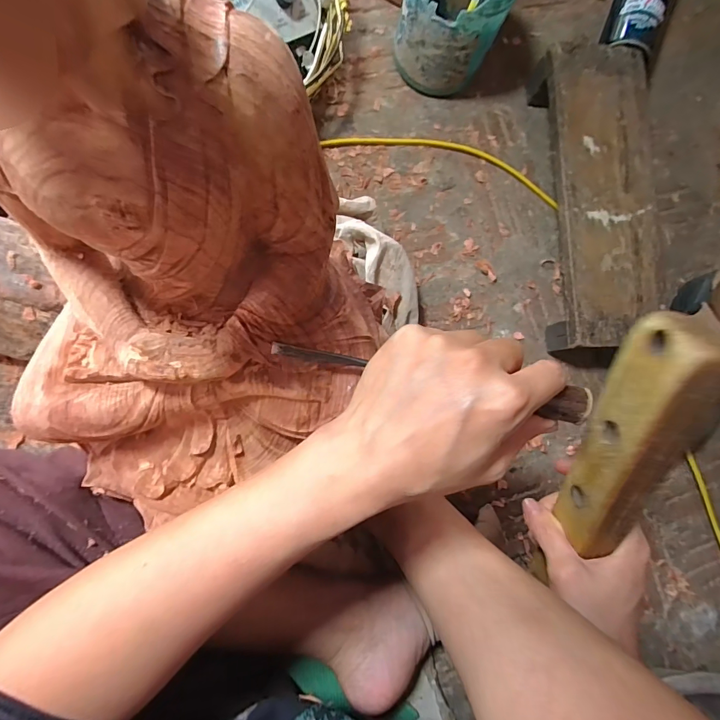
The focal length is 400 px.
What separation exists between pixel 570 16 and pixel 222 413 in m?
0.62

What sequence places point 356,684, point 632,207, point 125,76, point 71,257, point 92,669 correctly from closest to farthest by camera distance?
point 125,76 → point 92,669 → point 71,257 → point 356,684 → point 632,207

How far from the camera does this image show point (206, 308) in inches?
8.77

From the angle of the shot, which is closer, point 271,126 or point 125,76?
point 125,76

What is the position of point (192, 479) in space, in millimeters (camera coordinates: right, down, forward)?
(-105, 75, 252)

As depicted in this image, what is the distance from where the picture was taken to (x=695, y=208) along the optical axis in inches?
19.32

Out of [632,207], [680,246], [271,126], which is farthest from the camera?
[680,246]

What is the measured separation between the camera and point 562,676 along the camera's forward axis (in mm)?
194

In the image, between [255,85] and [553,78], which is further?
[553,78]

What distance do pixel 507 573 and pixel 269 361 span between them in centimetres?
20.2

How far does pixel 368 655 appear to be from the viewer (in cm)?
34.4

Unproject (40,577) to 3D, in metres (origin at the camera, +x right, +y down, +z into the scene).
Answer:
(-0.185, 0.126, 0.232)

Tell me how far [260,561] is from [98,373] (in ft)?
0.44

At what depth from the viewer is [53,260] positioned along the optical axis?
0.20 m

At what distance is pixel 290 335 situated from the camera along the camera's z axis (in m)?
0.22

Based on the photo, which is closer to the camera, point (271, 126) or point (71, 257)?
point (271, 126)

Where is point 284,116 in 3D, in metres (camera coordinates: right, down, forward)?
(-0.028, -0.090, 0.149)

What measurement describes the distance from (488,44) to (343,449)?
45.4 centimetres

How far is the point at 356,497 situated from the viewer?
18.4cm

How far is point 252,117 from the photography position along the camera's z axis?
145 millimetres

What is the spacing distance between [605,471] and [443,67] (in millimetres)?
425

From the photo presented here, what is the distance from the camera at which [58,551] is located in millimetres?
251

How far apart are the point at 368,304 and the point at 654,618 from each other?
48.4 centimetres
